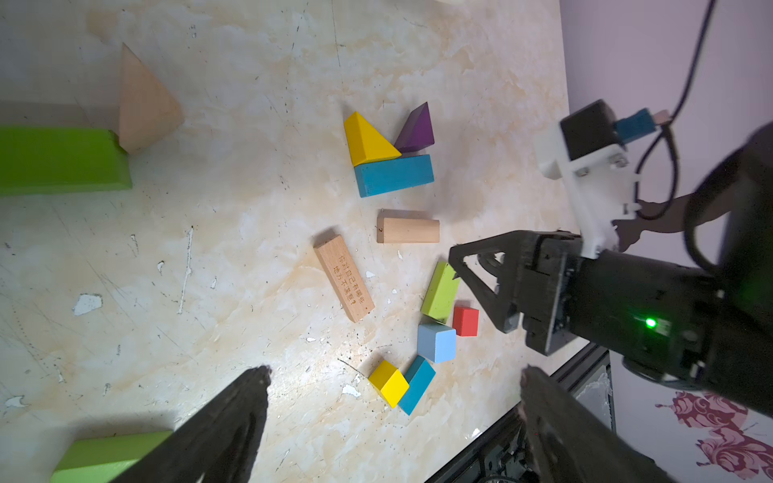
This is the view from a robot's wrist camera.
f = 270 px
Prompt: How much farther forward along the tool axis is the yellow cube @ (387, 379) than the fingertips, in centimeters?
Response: ~10.8 cm

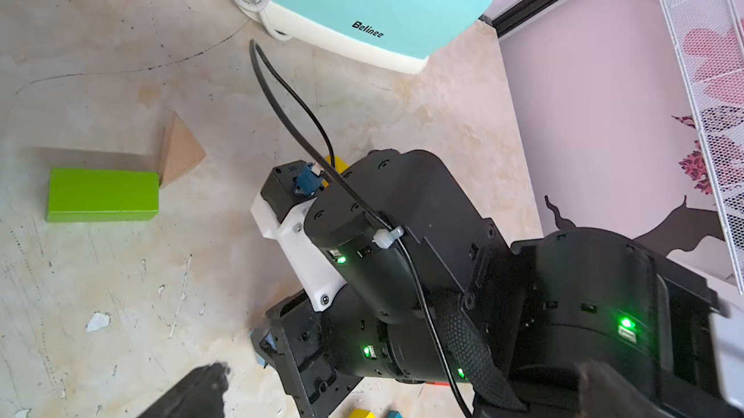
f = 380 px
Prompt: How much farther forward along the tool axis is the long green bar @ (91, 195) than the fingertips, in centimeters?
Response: ~15.5 cm

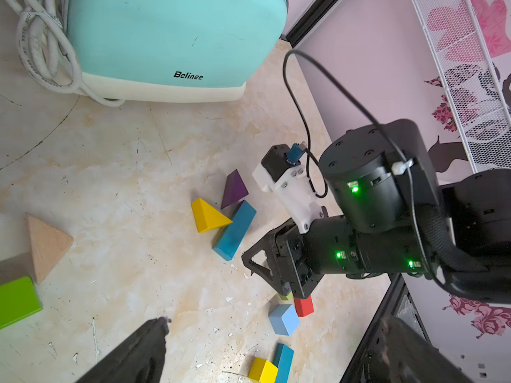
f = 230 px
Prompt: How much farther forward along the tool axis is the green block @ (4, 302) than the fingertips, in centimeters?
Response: ~6.2 cm

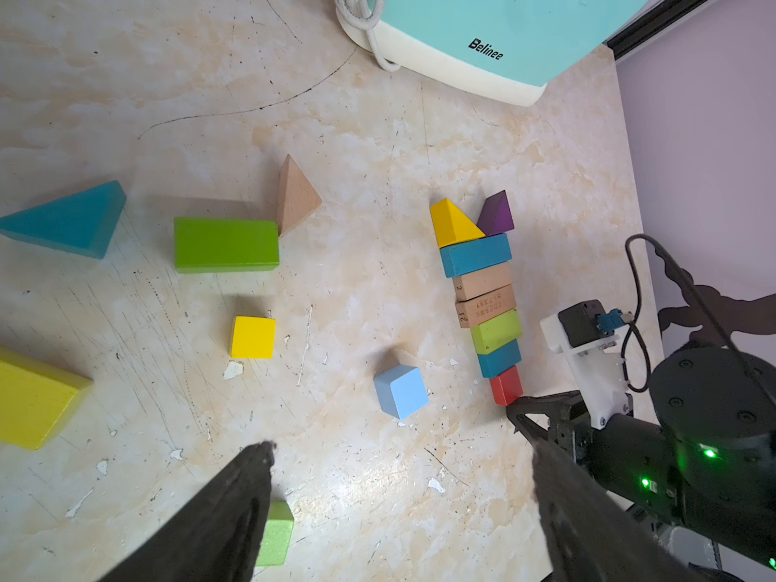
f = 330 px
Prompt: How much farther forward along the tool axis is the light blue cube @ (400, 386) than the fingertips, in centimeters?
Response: ~13.3 cm

